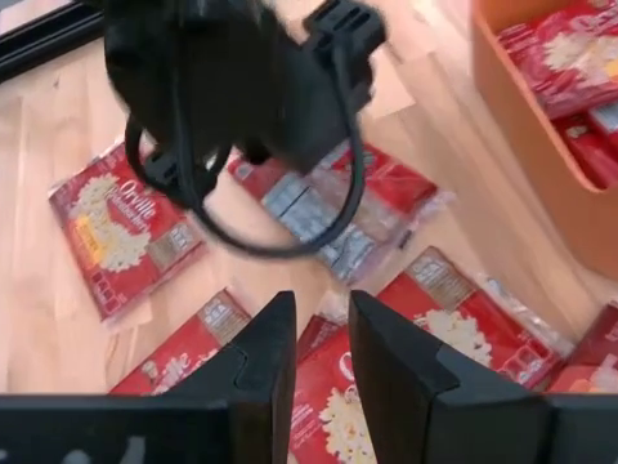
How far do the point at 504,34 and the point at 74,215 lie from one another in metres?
0.41

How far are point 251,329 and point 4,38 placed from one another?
67.4 cm

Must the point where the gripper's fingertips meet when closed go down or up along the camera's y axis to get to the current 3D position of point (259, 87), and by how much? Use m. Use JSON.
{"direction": "up", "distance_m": 0.076}

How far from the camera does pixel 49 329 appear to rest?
13.56 inches

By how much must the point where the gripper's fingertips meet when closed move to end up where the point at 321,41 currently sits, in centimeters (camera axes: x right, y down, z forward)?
(0.1, -11.8, 10.8)

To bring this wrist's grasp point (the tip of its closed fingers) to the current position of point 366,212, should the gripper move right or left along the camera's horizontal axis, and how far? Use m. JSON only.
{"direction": "right", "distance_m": 0.038}

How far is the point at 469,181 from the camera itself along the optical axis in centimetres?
32.9

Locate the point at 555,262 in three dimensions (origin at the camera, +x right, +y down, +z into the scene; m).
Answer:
(0.166, 0.020, 0.288)

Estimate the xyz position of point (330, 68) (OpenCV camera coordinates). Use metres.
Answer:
(0.011, -0.083, 0.212)

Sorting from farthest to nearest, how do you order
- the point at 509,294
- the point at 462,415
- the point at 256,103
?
the point at 509,294 → the point at 256,103 → the point at 462,415

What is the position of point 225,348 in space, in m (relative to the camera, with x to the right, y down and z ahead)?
(-0.015, 0.020, 0.072)

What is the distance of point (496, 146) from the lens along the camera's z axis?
1.110ft

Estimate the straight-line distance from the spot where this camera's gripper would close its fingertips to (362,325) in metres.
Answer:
0.02

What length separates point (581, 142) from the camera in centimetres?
30.0

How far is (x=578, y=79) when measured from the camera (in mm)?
296

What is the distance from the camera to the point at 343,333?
0.27 meters

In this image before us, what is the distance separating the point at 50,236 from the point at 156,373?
20.0cm

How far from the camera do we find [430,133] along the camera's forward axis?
0.36 meters

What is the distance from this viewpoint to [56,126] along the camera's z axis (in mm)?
469

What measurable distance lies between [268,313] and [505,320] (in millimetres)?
222

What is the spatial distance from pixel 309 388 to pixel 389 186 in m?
0.16

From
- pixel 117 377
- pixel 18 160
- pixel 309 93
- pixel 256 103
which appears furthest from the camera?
pixel 18 160

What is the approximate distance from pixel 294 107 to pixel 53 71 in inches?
18.80

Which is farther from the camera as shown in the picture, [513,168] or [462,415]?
[513,168]

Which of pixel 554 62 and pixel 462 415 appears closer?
pixel 462 415

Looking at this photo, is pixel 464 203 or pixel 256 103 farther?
pixel 464 203

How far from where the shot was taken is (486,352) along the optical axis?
10.03 inches
